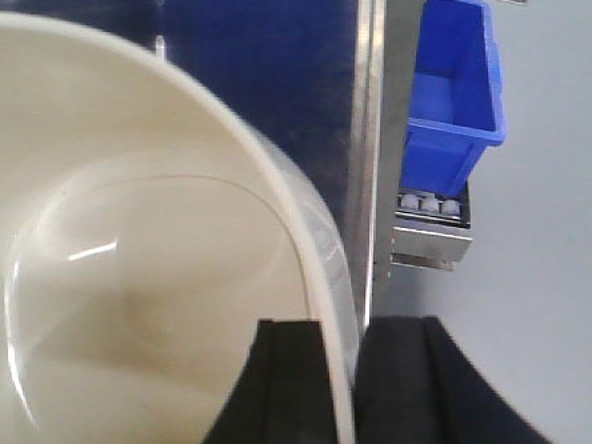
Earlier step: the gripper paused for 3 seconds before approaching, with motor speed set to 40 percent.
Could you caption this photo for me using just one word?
Containers
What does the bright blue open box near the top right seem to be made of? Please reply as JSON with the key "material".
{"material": "plastic"}
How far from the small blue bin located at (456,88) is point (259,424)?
1236 mm.
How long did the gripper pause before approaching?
The gripper paused for 3 seconds.
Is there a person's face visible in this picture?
No, no face is visible.
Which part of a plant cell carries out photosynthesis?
The chloroplast
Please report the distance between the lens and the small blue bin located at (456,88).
1248 mm.
